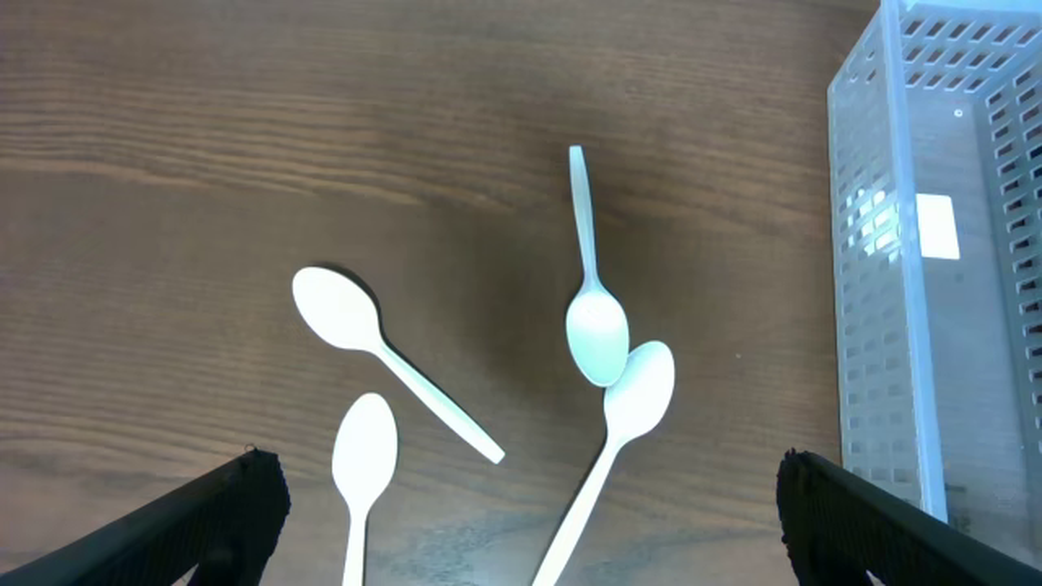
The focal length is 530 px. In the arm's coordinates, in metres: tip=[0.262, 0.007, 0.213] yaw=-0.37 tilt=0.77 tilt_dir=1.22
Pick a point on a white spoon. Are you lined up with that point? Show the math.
White spoon: at (595, 319)
Spot straight below the gripper: (526, 471)
Offset right in the picture ≈ 0.040 m
Offset up in the picture ≈ 0.087 m
Picture right, in the arm's axes = (cos(yaw), sin(yaw)) = (cos(-0.37), sin(-0.37)) = (0.932, -0.362)
Picture up, in the arm's axes = (-sin(yaw), cos(yaw)) = (0.362, 0.932)
Move = offset right × picture right + offset up × picture up = 0.040 × (0.932, -0.362) + 0.087 × (0.362, 0.932) = (0.069, 0.067) m
New position = tip + move = (0.262, 0.007) + (0.069, 0.067) = (0.331, 0.074) m
Distance to move = √(0.069² + 0.067²) = 0.096 m
Lined up (within 0.02 m)? 0.096 ≥ 0.02, so no
